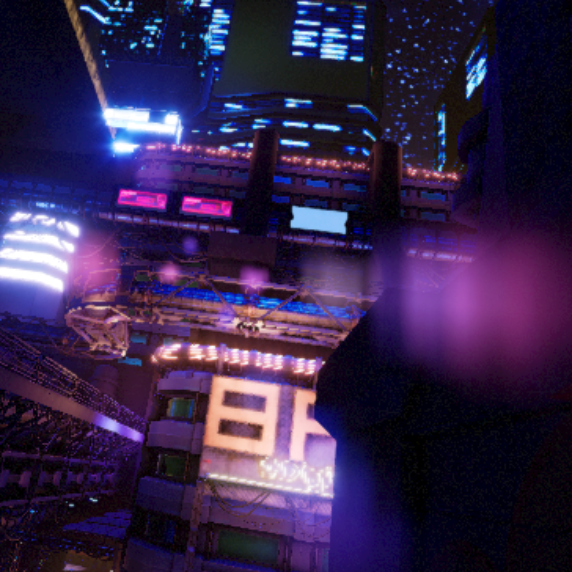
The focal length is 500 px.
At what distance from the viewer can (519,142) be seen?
18.6 ft

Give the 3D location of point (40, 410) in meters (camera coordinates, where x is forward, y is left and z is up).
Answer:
(22.97, 12.04, -6.11)

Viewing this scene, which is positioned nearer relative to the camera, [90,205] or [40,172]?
[90,205]

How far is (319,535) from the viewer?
80.5 feet

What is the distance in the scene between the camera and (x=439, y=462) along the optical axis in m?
4.15

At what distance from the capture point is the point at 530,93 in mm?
5570

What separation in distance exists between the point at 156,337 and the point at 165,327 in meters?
1.61

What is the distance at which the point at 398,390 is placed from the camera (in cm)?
447

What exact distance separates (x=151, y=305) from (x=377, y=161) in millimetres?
46077

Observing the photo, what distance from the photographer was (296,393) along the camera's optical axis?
25.0 metres

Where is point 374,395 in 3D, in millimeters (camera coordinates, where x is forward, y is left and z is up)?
(4911, -778, -1018)

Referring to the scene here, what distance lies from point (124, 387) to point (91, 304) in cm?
3028

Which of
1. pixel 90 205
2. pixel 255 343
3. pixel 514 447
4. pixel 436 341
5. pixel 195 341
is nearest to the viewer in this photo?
pixel 514 447

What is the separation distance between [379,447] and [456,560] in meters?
1.61

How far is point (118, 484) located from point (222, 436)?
29724mm

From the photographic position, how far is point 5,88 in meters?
72.7

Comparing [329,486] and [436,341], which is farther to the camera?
[329,486]

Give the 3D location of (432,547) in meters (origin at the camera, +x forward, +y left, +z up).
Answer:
(4.06, -1.06, -1.97)

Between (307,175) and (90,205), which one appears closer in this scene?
(90,205)

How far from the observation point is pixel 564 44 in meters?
5.05

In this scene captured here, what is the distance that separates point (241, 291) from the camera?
3023 cm

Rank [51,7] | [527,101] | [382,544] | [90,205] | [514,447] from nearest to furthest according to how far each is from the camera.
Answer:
1. [514,447]
2. [382,544]
3. [527,101]
4. [90,205]
5. [51,7]

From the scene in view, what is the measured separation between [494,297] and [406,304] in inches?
53.2
